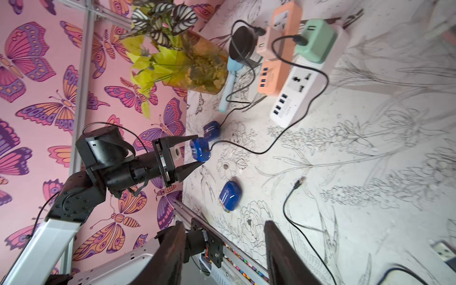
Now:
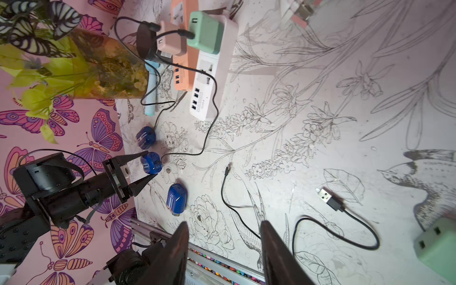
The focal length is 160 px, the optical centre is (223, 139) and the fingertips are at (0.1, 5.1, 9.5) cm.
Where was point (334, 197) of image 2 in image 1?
out of view
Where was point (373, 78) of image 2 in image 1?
out of view
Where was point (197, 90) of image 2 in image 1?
[284, 96]
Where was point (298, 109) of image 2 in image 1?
[421, 139]
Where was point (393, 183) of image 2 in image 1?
out of view
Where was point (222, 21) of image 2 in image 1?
[337, 31]
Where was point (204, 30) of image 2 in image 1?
[319, 38]
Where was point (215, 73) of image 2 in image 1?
[312, 83]
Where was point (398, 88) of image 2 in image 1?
out of view
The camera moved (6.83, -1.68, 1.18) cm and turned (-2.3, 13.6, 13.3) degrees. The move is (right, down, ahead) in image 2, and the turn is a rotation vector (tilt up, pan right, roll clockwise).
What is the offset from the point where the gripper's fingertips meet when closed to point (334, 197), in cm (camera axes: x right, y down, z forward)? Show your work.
Same point in image 1: out of view, so can't triangulate
Depth by eye ≈ 19.8 cm
Right of the camera ≈ 13.7 cm
Down from the camera ≈ 6.7 cm
Offset = (right, down, depth) - fingertips = (13.7, 6.7, 19.8) - (0.1, 5.1, 9.5) = (13.6, 1.6, 10.3) cm
Between the fingers? no
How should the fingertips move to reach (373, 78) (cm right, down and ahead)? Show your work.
Same point in image 1: out of view, so can't triangulate
Depth by eye ≈ 16.6 cm
Right of the camera ≈ 15.6 cm
Down from the camera ≈ -5.9 cm
Offset = (right, down, depth) - fingertips = (15.6, -5.9, 16.6) - (0.1, 5.1, 9.5) = (15.5, -11.0, 7.1) cm
Between the fingers? no
